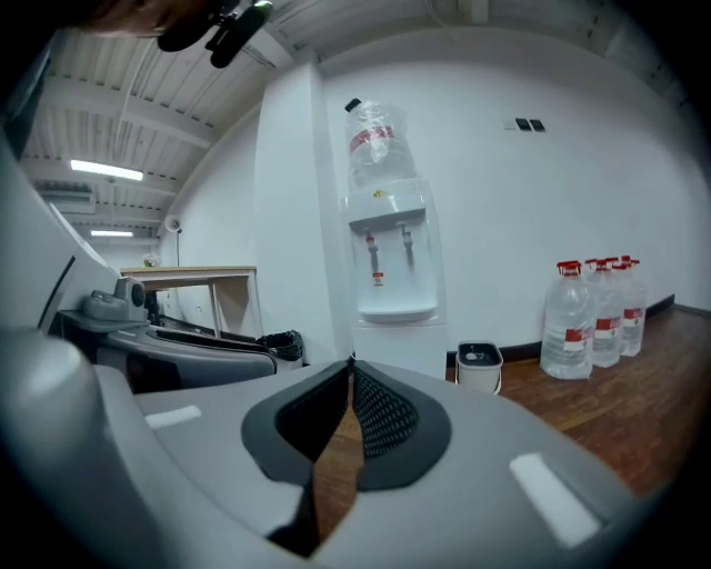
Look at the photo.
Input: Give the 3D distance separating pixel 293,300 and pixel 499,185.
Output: 1244 millimeters.
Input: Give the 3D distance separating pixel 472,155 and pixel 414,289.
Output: 867 millimeters.
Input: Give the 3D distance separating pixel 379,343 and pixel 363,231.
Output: 358 millimeters.
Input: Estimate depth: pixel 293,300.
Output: 841 millimeters.
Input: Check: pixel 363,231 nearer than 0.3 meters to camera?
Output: No.
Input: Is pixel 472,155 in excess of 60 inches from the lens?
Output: No.
